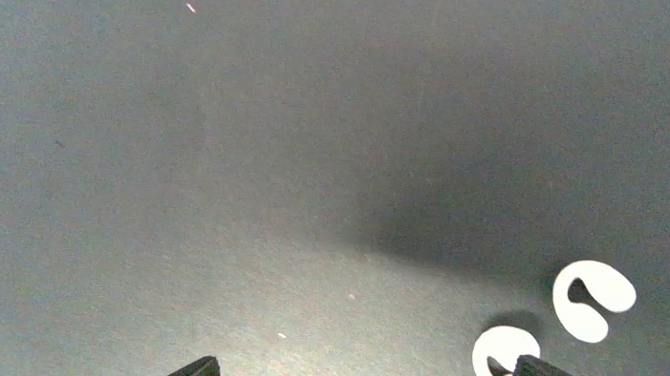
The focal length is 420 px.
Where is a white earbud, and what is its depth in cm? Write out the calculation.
Position in the image: (609, 285)
Endpoints: (564, 327), (613, 268)
Size in pixels = √((613 - 564)² + (327 - 268)²) = 77 px
Actual size ≈ 2.8 cm
Depth = focal length · actual size / size in pixels = 420 · 2.8 / 77 = 15.3 cm
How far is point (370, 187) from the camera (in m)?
0.18
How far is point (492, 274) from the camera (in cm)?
16.4
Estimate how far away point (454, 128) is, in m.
0.18
